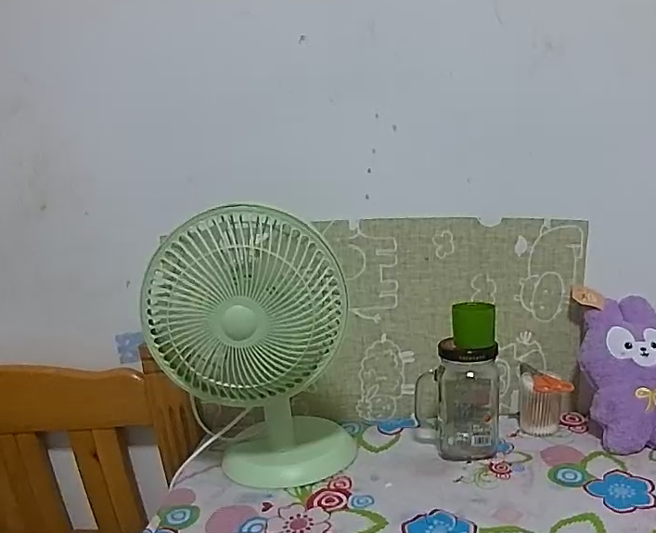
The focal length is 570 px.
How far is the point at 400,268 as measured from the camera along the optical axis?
0.79 meters

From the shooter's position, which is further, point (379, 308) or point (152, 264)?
point (379, 308)

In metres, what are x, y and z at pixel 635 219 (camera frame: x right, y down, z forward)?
(0.430, -0.086, 0.738)

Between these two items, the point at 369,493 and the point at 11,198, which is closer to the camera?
the point at 369,493

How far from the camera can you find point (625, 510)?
50.5 cm

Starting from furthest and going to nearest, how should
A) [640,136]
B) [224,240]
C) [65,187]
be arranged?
1. [65,187]
2. [640,136]
3. [224,240]

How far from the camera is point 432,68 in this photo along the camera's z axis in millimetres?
742

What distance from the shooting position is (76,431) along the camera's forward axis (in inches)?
32.83

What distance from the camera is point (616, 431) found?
633 mm

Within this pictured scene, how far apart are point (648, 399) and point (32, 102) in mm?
995

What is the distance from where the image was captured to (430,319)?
791mm

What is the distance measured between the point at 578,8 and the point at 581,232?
1.095ft

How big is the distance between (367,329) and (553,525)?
38.6 cm

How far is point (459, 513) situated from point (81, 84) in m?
0.79

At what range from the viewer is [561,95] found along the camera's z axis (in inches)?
28.60

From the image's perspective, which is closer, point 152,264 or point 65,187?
point 152,264

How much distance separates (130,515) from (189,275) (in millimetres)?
511

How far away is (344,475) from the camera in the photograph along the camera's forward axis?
65.5cm

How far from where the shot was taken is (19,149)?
2.662 ft

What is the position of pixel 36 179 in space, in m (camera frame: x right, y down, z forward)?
(-0.459, -0.161, 0.815)

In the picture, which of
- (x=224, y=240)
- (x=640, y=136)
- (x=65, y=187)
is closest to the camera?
(x=224, y=240)

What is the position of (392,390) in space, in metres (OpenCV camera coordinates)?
(0.094, 0.179, 0.811)

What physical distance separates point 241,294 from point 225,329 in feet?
0.12
